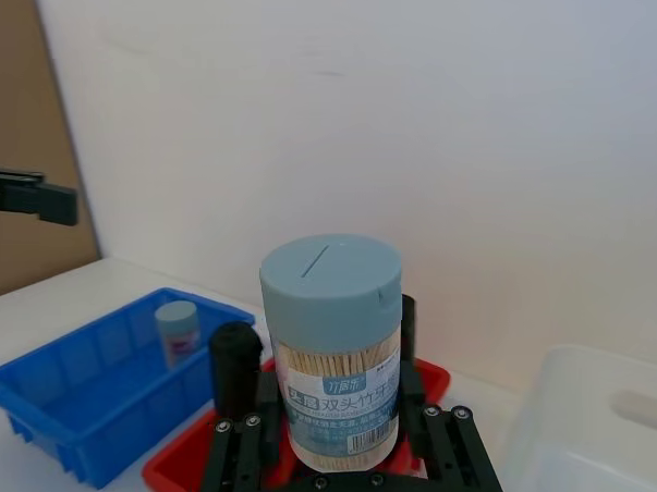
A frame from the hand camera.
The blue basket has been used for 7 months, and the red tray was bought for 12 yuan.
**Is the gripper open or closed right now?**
It is partly open, with its fingers on either side of a container.

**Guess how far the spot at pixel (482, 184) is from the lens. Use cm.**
44.3 centimetres

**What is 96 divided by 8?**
It is 12.

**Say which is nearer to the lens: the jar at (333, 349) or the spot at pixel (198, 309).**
the jar at (333, 349)

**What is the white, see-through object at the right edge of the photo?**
It is a white plastic bin or tub with a handle cutout.

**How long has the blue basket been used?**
The blue basket has been used for 7 months.

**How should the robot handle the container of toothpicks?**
Keep it upright and grip the body gently so the lid stays on and the toothpicks don't spill.

